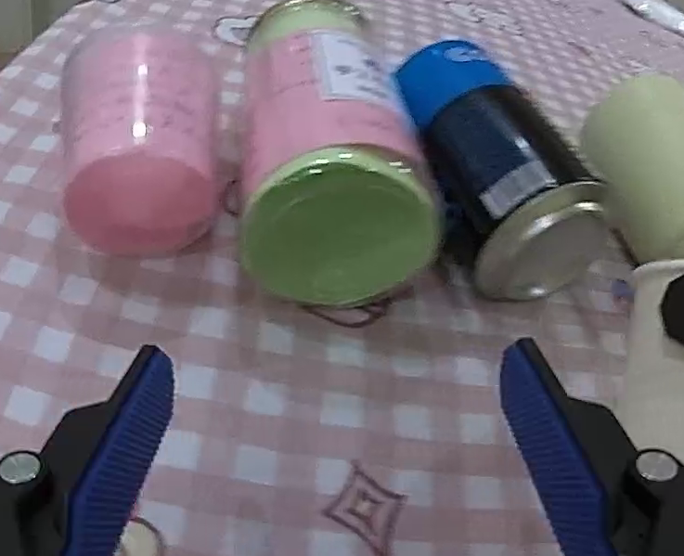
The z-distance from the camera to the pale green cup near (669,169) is 24 cm.
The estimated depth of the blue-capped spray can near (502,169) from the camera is 20 cm.
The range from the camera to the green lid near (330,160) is 16 cm.
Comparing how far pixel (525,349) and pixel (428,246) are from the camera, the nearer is pixel (525,349).
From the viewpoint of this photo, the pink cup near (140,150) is 17 cm away.
